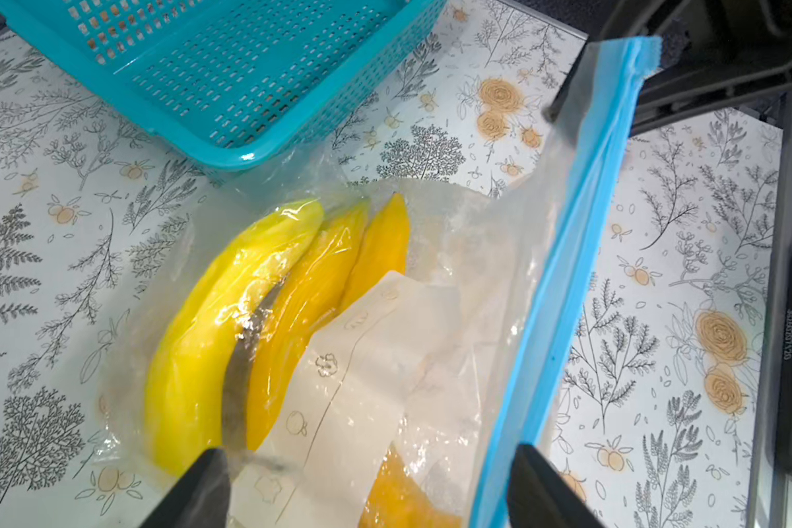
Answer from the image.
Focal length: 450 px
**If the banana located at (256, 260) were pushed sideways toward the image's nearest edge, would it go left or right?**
left

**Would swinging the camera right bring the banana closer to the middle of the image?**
no

